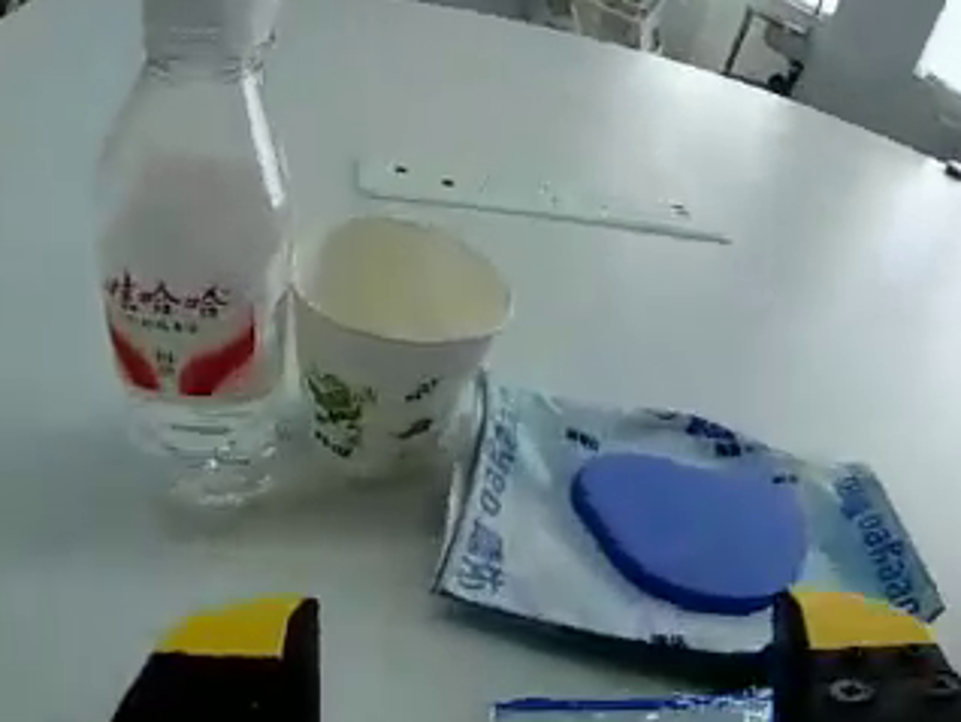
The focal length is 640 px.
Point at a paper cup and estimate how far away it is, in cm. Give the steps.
Pixel: (400, 309)
Edges: (316, 448), (435, 231)
Apparent size = √((435 − 316)² + (448 − 231)²) = 247 px
Actual size ≈ 9.0 cm
Depth = focal length × actual size ÷ apparent size = 640 × 9.0 ÷ 247 = 23.3 cm
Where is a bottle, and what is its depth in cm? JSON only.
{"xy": [194, 234], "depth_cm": 13.2}
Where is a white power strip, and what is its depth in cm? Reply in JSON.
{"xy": [415, 182], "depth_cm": 42.0}
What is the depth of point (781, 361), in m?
0.390
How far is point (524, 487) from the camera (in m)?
0.242
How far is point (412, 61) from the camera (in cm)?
62.2
